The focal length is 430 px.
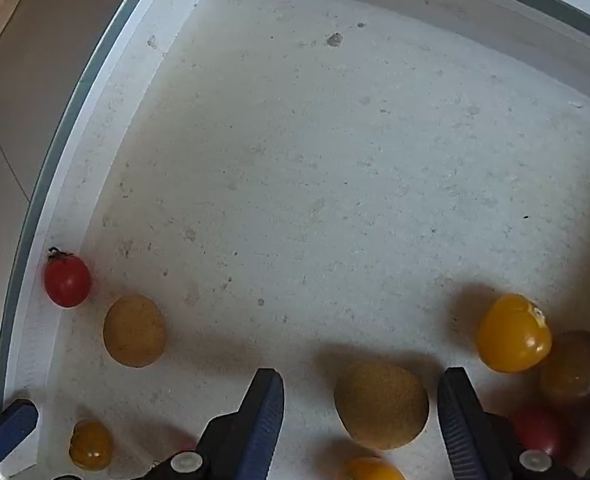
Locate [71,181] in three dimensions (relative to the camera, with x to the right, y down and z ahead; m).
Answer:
(-0.094, -0.025, 0.162)

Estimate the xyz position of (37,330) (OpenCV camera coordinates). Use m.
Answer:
(-0.124, 0.039, 0.175)

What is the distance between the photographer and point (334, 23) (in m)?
0.143

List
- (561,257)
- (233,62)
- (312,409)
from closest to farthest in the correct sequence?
(561,257), (312,409), (233,62)

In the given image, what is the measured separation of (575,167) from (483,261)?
0.140ft

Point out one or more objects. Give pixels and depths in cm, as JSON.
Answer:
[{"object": "tan round fruit", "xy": [382, 405], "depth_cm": 10.5}, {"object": "white shallow tray", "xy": [370, 146], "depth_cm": 13.4}]

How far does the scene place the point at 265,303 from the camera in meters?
0.143

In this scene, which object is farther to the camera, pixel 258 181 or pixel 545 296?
pixel 258 181

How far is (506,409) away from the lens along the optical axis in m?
0.112

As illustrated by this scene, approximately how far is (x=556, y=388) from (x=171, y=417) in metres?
0.138

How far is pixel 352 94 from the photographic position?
5.44 inches

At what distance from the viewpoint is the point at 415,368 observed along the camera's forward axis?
124 mm

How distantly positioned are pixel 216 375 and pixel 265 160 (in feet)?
0.255

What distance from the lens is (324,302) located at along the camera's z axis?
13.6 centimetres

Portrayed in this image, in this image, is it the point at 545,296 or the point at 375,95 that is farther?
the point at 375,95

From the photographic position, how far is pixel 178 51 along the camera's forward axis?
0.554ft

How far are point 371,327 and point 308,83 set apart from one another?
8.6cm

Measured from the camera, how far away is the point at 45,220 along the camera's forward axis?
0.520 feet
